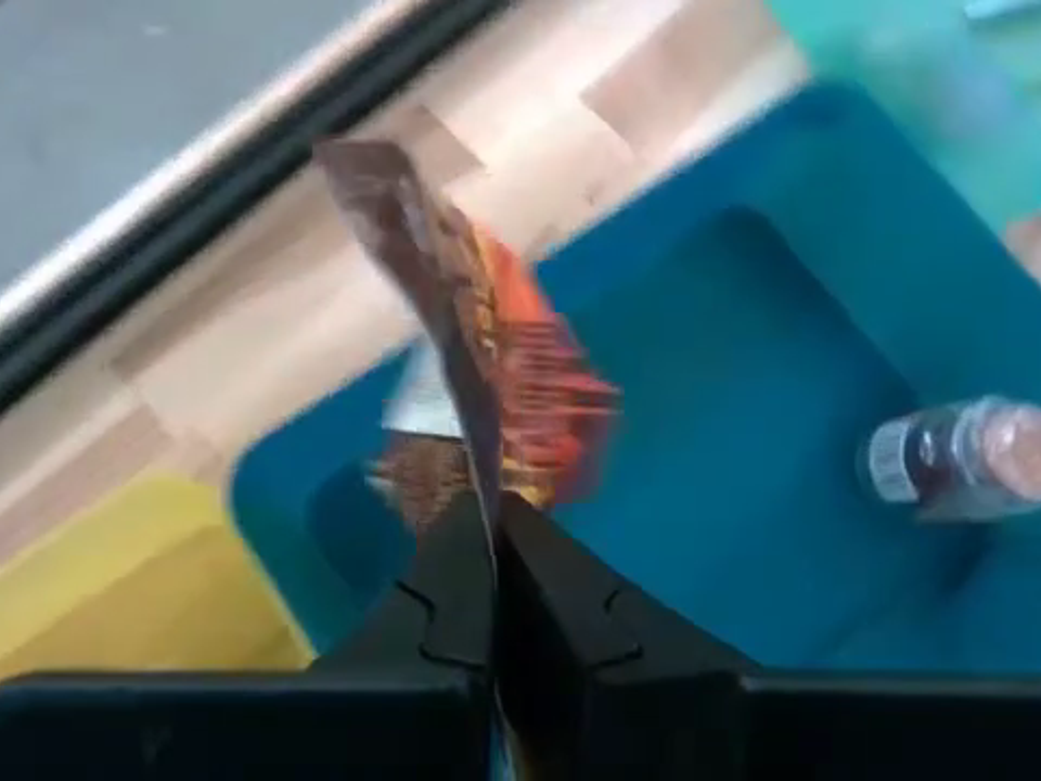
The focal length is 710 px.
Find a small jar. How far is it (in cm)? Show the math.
Position in the image: (968, 458)
Edges: (958, 402), (982, 519)
Size in pixels = √((982 − 958)² + (519 − 402)²) = 119 px
Actual size ≈ 4.0 cm
Distance = focal length × actual size ÷ size in pixels = 710 × 4.0 ÷ 119 = 23.9 cm
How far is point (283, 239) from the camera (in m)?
0.295
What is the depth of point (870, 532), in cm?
27.1
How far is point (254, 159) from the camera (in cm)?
28.8
